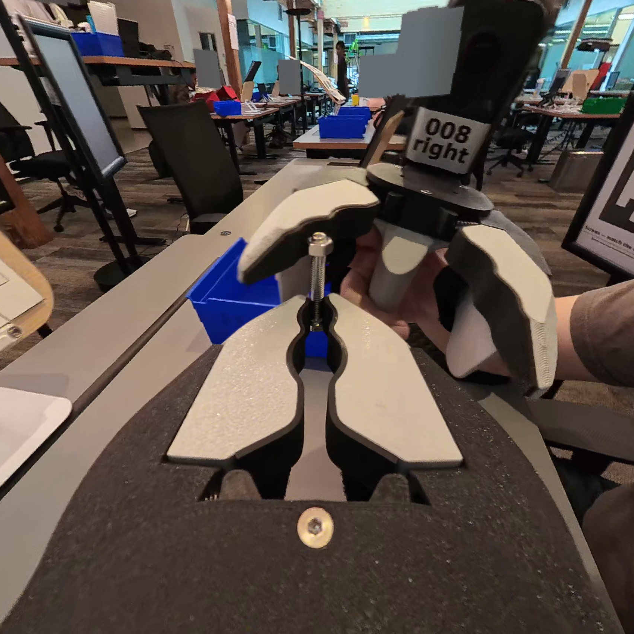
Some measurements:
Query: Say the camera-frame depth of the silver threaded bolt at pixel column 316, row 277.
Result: approximately 118 millimeters
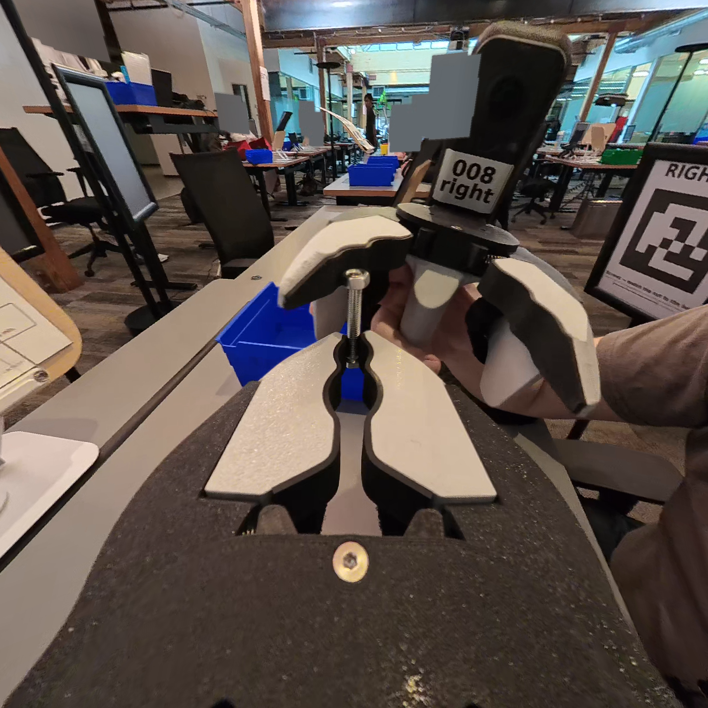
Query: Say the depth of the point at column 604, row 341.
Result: approximately 344 millimeters
